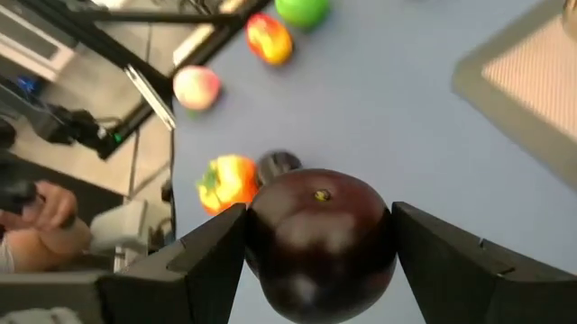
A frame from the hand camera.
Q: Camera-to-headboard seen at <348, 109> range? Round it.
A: I don't see any headboard in this image.
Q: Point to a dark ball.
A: <321, 236>
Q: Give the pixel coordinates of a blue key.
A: There isn't a blue key in this view.
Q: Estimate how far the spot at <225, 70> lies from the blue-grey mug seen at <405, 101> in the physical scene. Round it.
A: The camera can't see the blue-grey mug from here.
